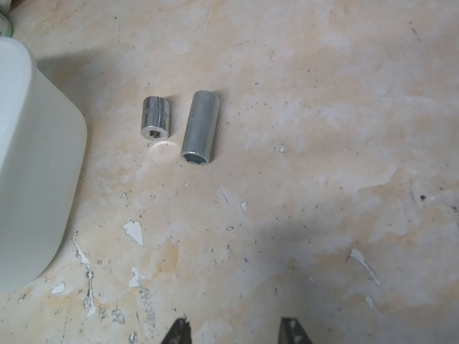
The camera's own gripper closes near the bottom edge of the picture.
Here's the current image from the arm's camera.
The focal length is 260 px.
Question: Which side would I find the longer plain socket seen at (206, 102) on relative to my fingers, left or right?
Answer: Left

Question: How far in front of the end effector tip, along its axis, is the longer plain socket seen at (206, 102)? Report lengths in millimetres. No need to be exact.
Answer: About 120 millimeters

